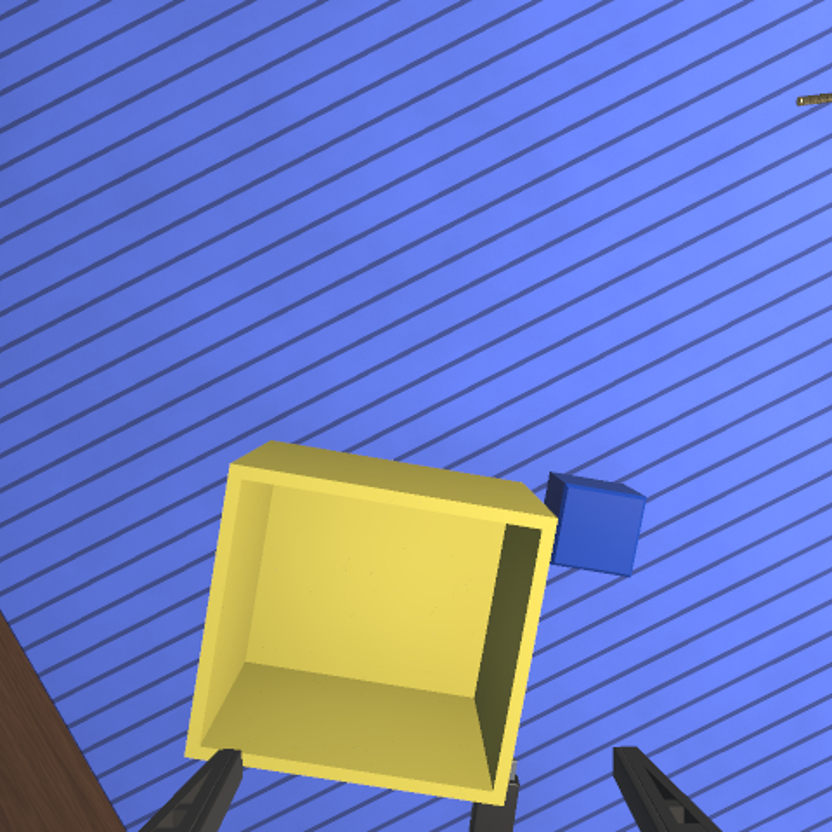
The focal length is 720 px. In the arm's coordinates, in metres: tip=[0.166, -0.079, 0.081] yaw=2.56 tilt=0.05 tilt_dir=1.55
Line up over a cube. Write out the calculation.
Cube: at (595, 524)
Going straight down, the gripper lands at: (415, 545)
Gap right in the image ≈ 0.071 m
Gap up in the image ≈ 0.016 m
Image right, in the arm's axes = (cos(yaw), sin(yaw)) = (cos(2.56), sin(2.56)) = (-0.836, 0.549)
Image up, in the arm's axes = (-sin(yaw), cos(yaw)) = (-0.549, -0.836)
Move = gap right × image right + gap up × image up = 0.071 × (-0.836, 0.549) + 0.016 × (-0.549, -0.836) = (-0.068, 0.026) m
Target = tip + move = (0.166, -0.079) + (-0.068, 0.026) = (0.098, -0.053) m
Length of the move = √((-0.068)² + 0.026²) = 0.073 m
Already lined up (within 0.02 m)? 0.073 ≥ 0.02, so no
